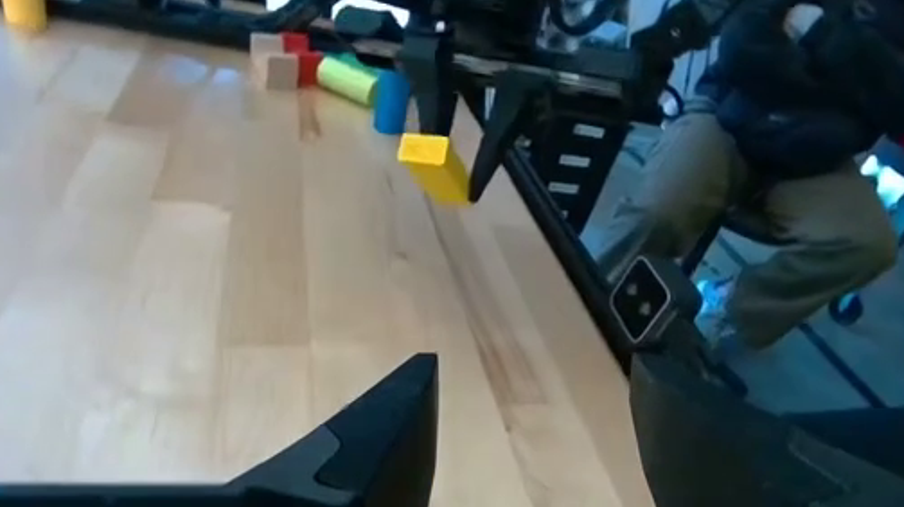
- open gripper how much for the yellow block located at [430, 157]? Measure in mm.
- Approx. 26 millimeters
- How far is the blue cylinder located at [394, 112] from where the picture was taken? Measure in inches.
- Approx. 20.6 inches
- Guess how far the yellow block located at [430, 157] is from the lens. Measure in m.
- Approx. 0.301 meters
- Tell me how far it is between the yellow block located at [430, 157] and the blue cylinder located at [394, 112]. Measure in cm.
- Approx. 24.4 centimeters
